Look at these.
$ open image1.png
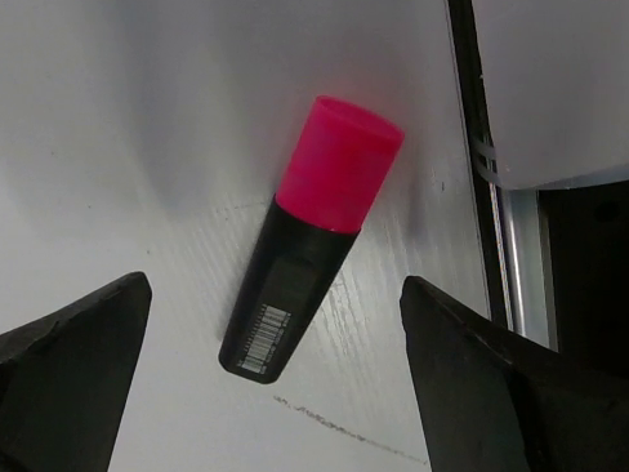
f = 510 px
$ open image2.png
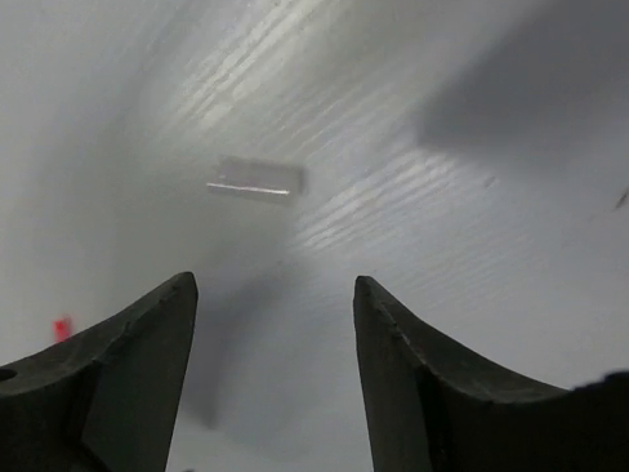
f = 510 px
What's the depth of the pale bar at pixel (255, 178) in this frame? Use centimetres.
21.6
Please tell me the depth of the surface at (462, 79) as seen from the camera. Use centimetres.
16.9
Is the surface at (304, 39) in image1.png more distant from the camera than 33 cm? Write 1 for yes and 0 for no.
0
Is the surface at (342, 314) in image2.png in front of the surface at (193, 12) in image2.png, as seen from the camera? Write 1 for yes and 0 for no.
0
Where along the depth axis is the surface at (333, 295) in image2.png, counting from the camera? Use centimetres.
23.5
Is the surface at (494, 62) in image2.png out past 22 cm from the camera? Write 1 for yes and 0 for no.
0
